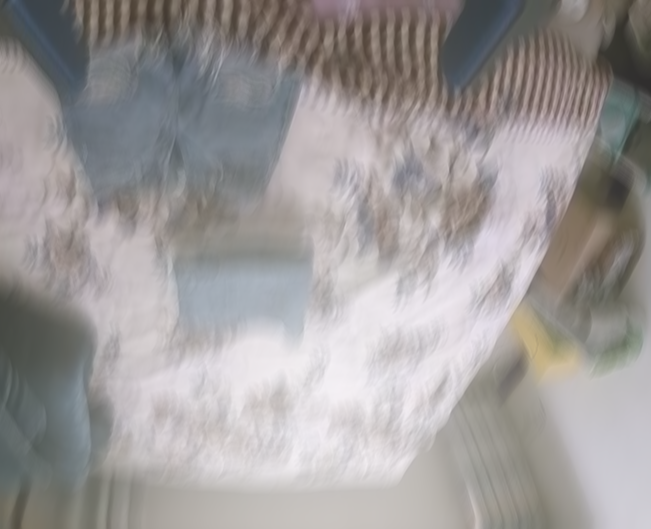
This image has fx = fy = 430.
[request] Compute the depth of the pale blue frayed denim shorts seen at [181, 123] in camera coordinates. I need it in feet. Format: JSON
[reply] {"estimate_ft": 2.3}
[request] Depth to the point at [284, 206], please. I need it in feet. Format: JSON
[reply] {"estimate_ft": 2.8}
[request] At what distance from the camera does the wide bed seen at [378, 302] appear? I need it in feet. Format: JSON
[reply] {"estimate_ft": 3.5}
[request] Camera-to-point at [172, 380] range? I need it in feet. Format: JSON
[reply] {"estimate_ft": 3.8}
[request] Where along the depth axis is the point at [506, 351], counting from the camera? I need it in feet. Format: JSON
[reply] {"estimate_ft": 7.2}
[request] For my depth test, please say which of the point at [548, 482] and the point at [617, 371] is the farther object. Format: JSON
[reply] {"estimate": "point at [548, 482]"}
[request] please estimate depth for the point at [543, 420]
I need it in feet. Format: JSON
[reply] {"estimate_ft": 6.5}
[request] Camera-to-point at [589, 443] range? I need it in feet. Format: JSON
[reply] {"estimate_ft": 5.4}
